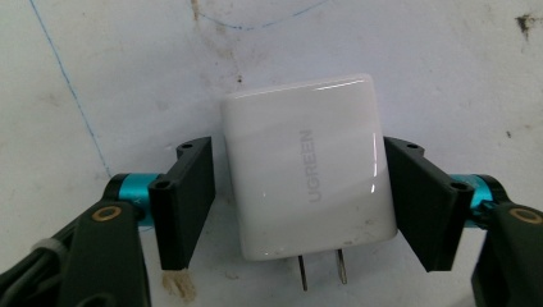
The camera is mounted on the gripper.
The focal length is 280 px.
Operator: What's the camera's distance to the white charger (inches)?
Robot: 3.2
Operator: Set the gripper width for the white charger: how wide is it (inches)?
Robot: 1.7
